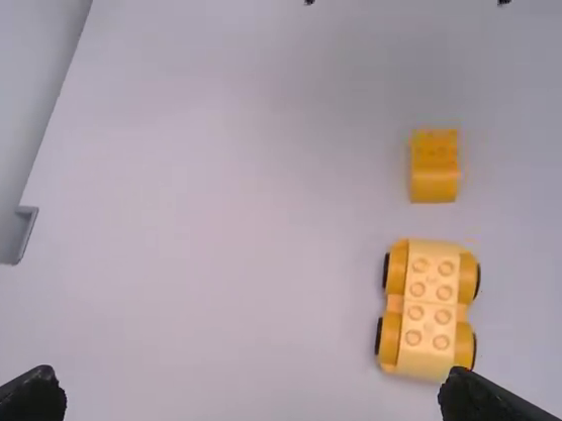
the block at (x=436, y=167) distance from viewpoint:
292 mm
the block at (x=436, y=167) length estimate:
57 mm
